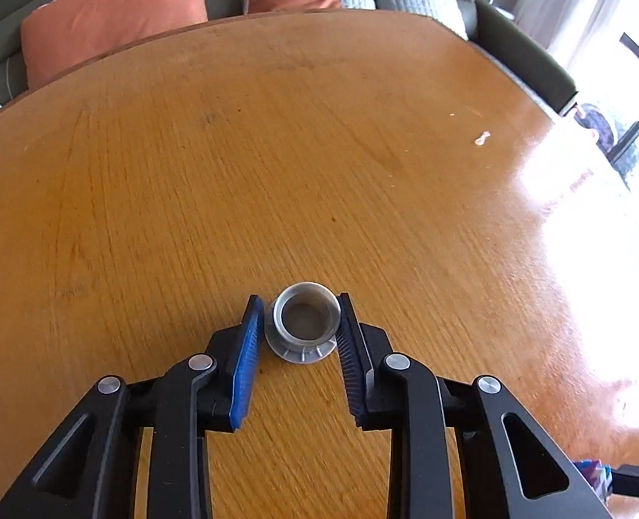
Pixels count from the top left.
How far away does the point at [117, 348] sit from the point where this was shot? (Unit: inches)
I'd estimate 4.3 in.
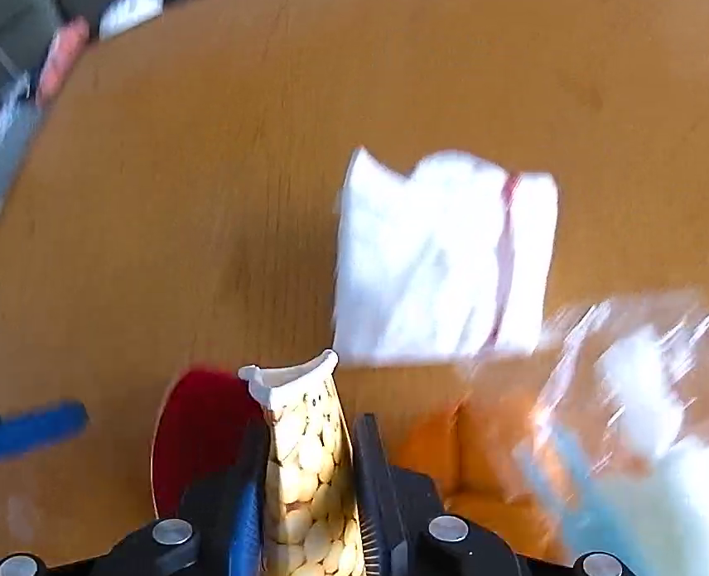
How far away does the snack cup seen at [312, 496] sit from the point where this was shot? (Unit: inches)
I'd estimate 3.8 in.
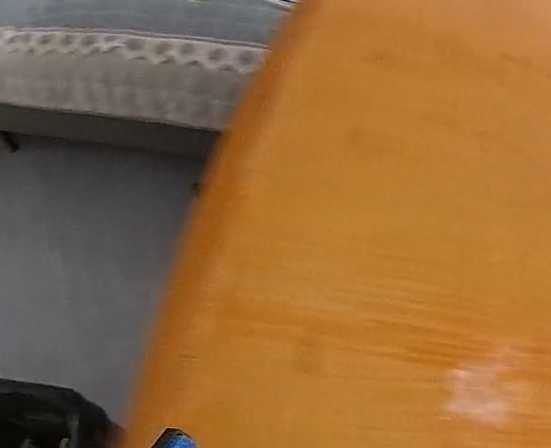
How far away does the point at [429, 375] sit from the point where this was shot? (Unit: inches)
I'd estimate 7.9 in.
